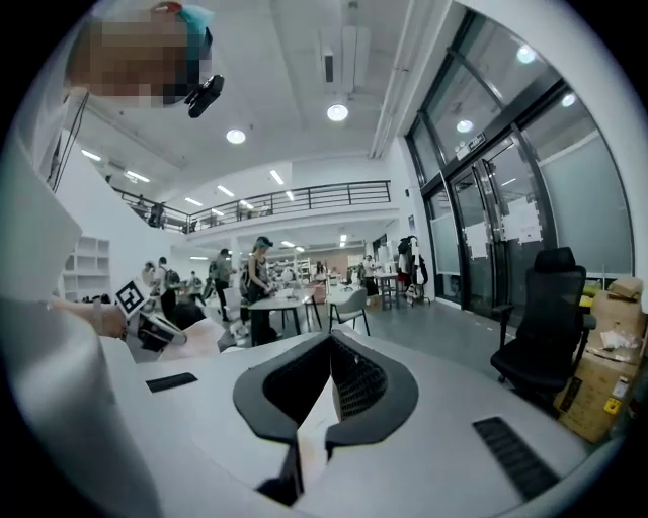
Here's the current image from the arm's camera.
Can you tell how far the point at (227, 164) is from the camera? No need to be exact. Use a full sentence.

Measured from the camera, the point at (227, 164) is 4.7 meters away.

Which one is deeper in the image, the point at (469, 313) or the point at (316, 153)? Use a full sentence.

In terms of distance to the camera, between the point at (316, 153) and the point at (469, 313) the larger belongs to the point at (316, 153).

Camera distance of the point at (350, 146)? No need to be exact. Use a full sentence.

The camera sees the point at (350, 146) at a depth of 4.7 meters.

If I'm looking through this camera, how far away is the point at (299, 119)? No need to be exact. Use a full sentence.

The estimated depth of the point at (299, 119) from the camera is 4.0 meters.

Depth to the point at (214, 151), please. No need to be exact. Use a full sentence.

From where the picture was taken, the point at (214, 151) is about 4.4 meters away.

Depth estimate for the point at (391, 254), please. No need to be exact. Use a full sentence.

The camera sees the point at (391, 254) at a depth of 4.7 meters.

